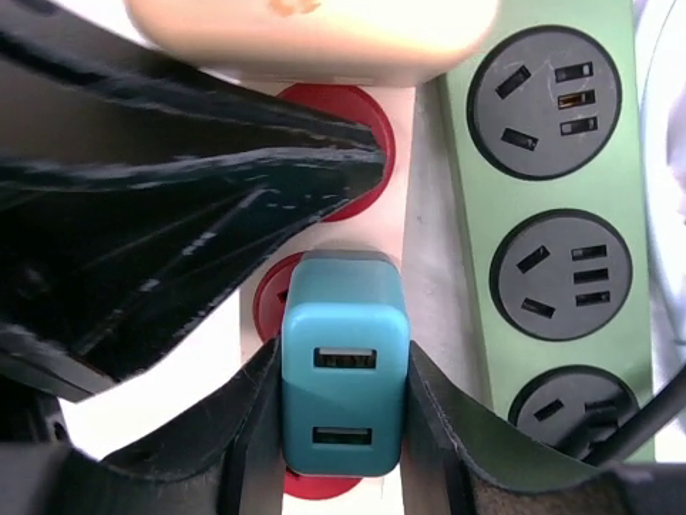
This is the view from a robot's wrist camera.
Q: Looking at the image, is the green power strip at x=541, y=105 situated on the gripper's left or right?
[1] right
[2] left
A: 1
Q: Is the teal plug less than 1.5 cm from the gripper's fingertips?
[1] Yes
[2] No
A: 2
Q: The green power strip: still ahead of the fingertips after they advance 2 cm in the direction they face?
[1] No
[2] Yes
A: 2
